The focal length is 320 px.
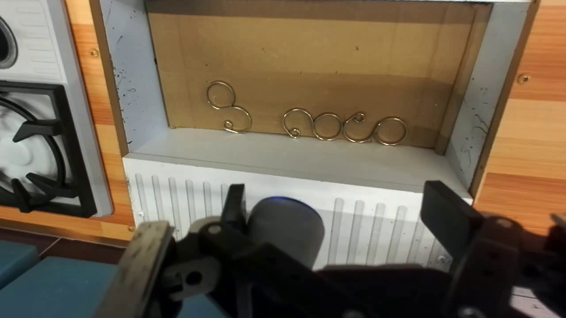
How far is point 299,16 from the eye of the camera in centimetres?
31.5

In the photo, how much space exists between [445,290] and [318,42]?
28.1cm

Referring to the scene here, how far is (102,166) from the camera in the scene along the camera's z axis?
0.332 metres

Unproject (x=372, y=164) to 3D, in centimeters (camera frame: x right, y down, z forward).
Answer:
(8.7, 0.5, 31.6)

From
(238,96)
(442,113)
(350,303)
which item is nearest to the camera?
(350,303)

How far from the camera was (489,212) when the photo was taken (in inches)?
10.49

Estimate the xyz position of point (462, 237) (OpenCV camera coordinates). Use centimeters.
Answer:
(7.1, 3.1, 12.8)

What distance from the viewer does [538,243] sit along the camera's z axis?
113mm

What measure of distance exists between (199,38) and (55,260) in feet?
0.890

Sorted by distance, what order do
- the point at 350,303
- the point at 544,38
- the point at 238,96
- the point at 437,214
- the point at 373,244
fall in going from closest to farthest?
the point at 350,303 < the point at 437,214 < the point at 544,38 < the point at 373,244 < the point at 238,96

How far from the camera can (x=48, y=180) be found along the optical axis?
1.045 feet

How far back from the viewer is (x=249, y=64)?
1.134 ft

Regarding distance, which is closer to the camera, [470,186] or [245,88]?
[470,186]

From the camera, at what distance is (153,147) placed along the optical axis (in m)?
0.347

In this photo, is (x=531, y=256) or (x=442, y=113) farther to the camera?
(x=442, y=113)

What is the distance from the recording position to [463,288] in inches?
2.98

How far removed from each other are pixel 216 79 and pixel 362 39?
161mm

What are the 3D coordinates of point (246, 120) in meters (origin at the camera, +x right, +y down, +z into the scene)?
(-0.042, -0.046, 0.376)

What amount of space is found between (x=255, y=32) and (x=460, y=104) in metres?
0.213

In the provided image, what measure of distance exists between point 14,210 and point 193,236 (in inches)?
15.17

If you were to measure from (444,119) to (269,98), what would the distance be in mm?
184

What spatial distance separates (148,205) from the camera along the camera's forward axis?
34.3 cm

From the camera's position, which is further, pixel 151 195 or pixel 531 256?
pixel 151 195
